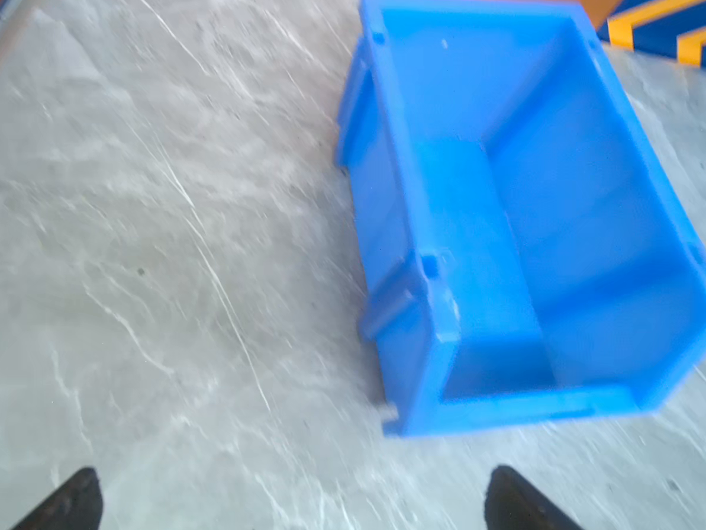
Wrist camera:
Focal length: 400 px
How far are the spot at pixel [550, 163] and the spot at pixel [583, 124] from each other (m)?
It's about 0.032 m.
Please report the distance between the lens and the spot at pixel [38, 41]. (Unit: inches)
Its depth is about 12.2 in.
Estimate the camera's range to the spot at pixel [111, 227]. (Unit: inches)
10.5 in, roughly.
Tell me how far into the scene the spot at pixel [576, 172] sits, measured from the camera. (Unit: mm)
The depth is 285 mm.
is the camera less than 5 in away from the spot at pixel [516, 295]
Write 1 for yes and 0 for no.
0
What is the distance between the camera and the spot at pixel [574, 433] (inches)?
Approximately 11.7 in.
